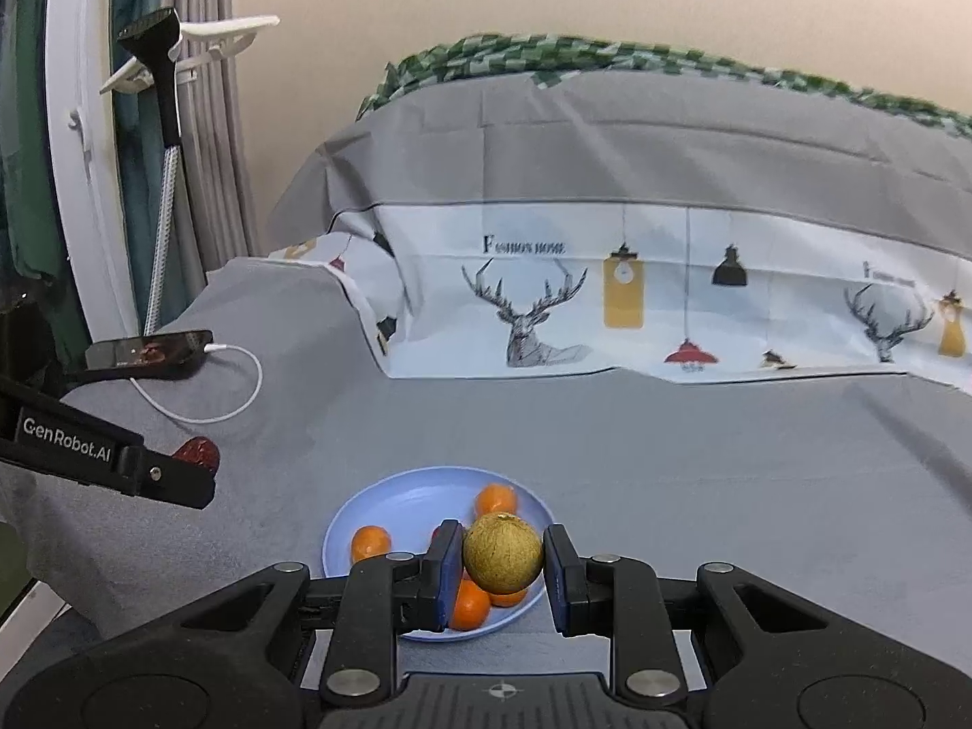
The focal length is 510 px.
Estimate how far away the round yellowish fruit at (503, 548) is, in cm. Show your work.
True span ≈ 2.1 cm
Endpoints: (503, 512), (503, 594)
Span in the image = 594 - 512 = 82 px
Distance from the camera = focal length · true span / span in the image = 510 · 2.1 / 82 = 13.1 cm
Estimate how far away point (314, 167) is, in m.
0.767
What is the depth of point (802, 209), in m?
0.630
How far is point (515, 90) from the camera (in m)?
0.675
